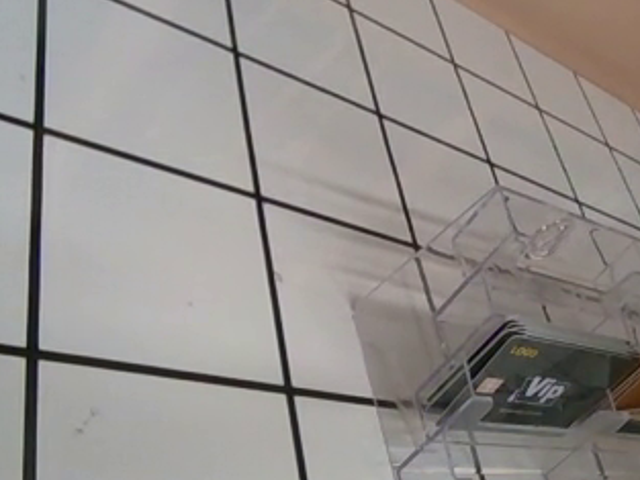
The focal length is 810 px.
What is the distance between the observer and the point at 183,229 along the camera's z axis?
1.123 ft

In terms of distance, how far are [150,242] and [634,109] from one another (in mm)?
650

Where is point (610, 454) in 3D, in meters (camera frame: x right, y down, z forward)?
(0.160, 0.119, 0.427)

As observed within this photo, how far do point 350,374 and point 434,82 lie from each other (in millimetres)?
282

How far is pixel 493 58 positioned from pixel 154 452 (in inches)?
19.15

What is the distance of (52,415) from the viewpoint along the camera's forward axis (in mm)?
262

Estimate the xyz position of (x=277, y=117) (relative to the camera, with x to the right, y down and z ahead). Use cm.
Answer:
(-2.1, -6.3, 42.7)

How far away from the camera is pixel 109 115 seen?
1.168 feet

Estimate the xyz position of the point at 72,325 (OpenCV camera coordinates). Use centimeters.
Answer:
(-8.3, 3.0, 28.5)

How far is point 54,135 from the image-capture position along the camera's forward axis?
1.087ft

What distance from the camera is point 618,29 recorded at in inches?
30.63

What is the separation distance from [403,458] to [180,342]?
0.11m

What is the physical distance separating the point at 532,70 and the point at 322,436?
479 mm

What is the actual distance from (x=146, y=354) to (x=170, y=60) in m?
0.17

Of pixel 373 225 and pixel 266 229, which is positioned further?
pixel 373 225

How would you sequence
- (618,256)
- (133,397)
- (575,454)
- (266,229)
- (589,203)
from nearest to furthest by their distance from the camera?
(133,397)
(266,229)
(575,454)
(618,256)
(589,203)

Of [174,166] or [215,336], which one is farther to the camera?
[174,166]

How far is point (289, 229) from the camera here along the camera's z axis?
382 mm

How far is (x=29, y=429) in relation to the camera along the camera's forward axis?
25.5 cm

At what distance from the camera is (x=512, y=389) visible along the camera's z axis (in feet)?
1.07

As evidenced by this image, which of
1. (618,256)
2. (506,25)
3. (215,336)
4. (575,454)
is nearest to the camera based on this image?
(215,336)

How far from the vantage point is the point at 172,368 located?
29.8cm
